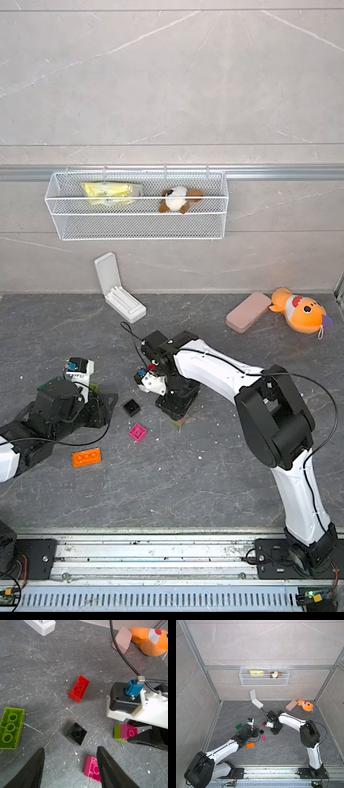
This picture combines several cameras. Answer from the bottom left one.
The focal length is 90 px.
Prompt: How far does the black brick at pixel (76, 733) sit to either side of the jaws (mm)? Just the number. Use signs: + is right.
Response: 12

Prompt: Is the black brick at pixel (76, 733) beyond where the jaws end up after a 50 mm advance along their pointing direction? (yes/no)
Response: yes

